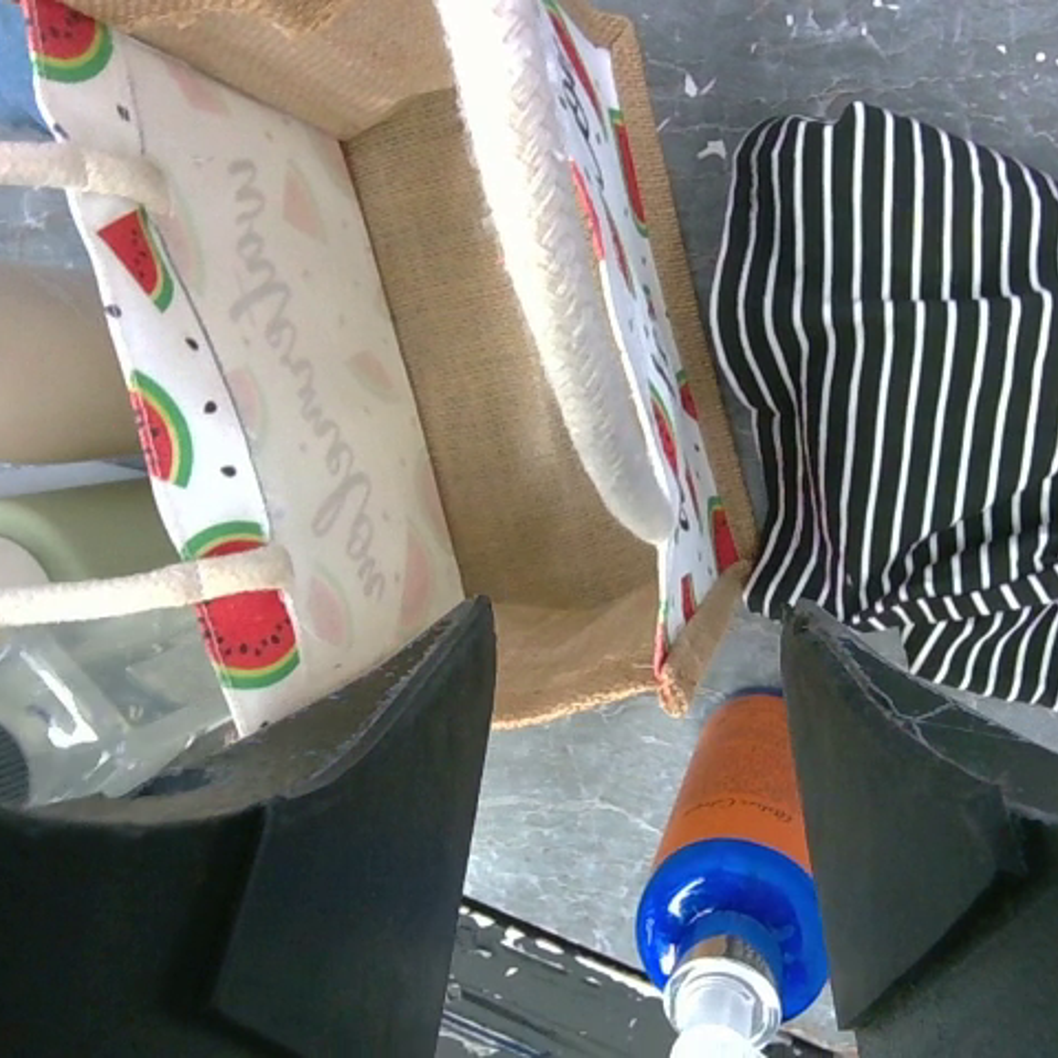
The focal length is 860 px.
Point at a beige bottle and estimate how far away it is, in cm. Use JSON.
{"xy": [31, 375], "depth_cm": 27.3}
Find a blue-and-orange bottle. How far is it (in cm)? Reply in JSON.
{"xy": [730, 946], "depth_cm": 21.9}
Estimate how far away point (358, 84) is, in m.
0.294
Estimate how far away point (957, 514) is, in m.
0.288
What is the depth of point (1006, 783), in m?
0.075
